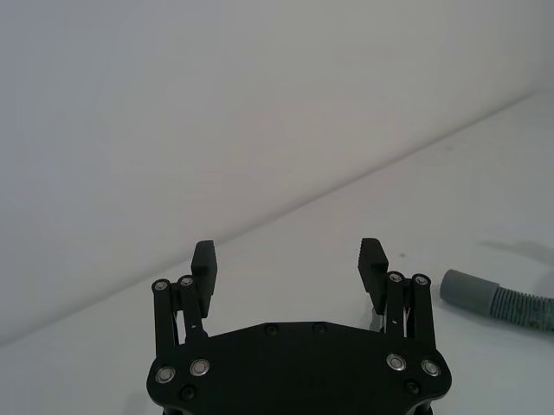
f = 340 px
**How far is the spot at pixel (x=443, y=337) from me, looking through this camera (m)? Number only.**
0.246

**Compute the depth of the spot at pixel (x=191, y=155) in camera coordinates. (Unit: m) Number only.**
0.364

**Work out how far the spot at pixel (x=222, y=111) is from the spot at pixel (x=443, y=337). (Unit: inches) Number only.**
11.4

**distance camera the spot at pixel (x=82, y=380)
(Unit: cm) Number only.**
26.5

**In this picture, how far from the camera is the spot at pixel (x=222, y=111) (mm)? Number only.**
359

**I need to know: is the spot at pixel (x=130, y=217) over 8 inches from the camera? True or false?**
true

